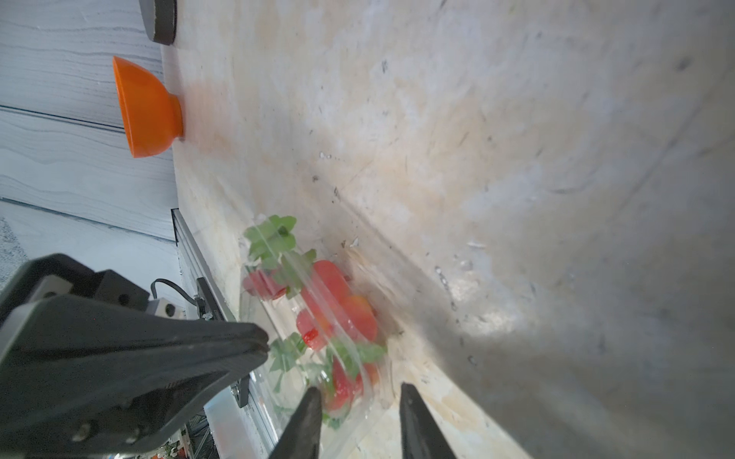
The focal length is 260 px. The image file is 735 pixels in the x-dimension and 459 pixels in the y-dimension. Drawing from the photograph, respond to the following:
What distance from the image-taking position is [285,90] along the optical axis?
0.484 feet

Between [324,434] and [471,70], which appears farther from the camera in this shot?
[324,434]

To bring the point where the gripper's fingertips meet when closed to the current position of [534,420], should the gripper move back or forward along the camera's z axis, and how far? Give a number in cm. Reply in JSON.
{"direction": "back", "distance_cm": 1.9}

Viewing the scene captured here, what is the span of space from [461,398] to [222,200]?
27.4 cm

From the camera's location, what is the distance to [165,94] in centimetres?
32.3

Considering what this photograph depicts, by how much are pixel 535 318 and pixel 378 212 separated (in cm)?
6.4

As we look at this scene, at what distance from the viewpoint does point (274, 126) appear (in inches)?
6.48

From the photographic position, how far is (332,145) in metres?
0.124

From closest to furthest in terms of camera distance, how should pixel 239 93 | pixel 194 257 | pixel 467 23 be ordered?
pixel 467 23
pixel 239 93
pixel 194 257

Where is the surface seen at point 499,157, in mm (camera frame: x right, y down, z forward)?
(38, -21, 71)

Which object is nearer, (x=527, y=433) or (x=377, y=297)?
(x=527, y=433)

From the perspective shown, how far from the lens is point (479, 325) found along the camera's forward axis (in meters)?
0.084

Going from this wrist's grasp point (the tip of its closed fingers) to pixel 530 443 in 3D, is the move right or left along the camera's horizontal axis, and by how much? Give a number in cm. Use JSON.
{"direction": "right", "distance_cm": 5.0}

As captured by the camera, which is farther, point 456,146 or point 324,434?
point 324,434

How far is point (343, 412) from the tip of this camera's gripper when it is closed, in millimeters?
14

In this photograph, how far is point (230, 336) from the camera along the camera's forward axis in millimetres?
98

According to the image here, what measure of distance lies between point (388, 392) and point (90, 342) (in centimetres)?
11.1

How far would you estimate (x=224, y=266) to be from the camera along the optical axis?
0.314 m

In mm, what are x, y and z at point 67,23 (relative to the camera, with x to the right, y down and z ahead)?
(-417, -283, 363)

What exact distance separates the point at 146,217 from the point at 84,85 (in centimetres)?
22.0

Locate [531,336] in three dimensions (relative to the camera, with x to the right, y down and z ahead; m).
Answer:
(0.048, 0.026, 0.073)

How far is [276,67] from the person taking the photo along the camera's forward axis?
15.0 centimetres

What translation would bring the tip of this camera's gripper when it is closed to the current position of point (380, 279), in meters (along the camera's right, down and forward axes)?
(0.007, -0.033, 0.020)

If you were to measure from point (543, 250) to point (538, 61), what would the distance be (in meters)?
0.043

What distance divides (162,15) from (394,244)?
359 mm

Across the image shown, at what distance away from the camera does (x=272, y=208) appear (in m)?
0.186

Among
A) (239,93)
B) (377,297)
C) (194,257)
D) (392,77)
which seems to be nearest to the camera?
(392,77)
